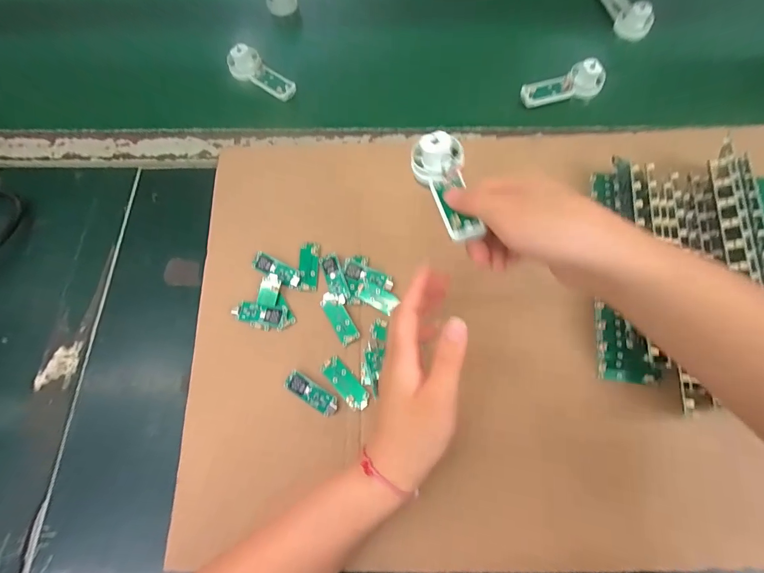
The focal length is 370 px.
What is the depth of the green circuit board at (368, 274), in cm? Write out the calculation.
Opposite edges: (344, 271), (393, 278)
Real size ~ 4.7 cm
Size in pixels = sqrt((393 - 344)**2 + (278 - 271)**2) = 49 px
Depth = focal length * real size / size in pixels = 370 * 4.7 / 49 = 35.5 cm
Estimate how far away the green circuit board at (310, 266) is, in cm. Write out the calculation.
Opposite edges: (310, 242), (306, 290)
Real size ~ 4.7 cm
Size in pixels = sqrt((310 - 306)**2 + (290 - 242)**2) = 48 px
Depth = focal length * real size / size in pixels = 370 * 4.7 / 48 = 36.2 cm
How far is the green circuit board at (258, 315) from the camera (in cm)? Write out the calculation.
Opposite edges: (231, 313), (293, 319)
Real size ~ 5.8 cm
Size in pixels = sqrt((293 - 231)**2 + (319 - 313)**2) = 62 px
Depth = focal length * real size / size in pixels = 370 * 5.8 / 62 = 34.6 cm
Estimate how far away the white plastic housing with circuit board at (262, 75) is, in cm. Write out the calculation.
Opposite edges: (227, 55), (296, 88)
Real size ~ 9.3 cm
Size in pixels = sqrt((296 - 227)**2 + (88 - 55)**2) = 76 px
Depth = focal length * real size / size in pixels = 370 * 9.3 / 76 = 45.3 cm
